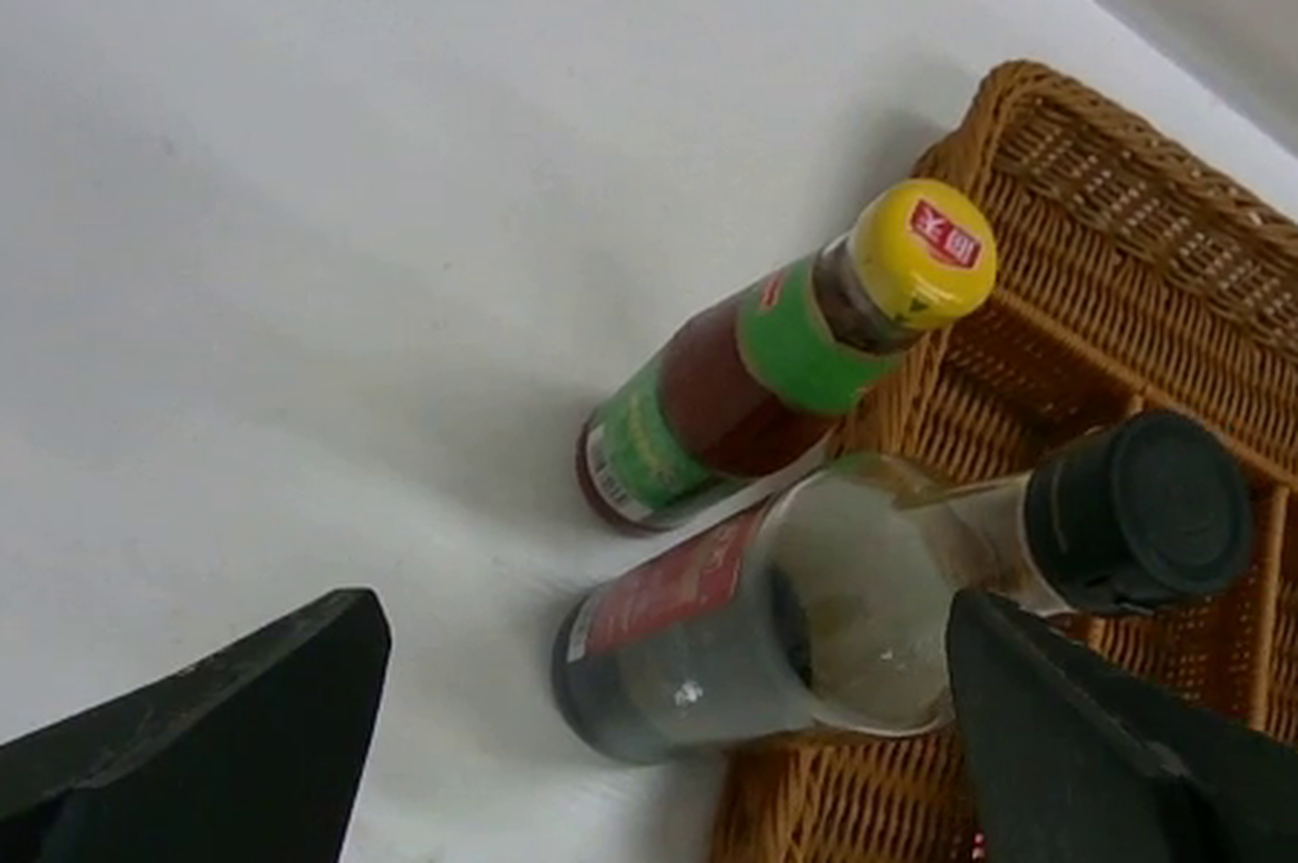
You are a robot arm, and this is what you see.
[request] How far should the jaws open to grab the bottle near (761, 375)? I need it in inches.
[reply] About 1.7 inches
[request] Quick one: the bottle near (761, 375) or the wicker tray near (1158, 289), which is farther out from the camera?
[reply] The wicker tray
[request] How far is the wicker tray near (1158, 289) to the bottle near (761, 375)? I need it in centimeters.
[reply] About 33.2 centimeters
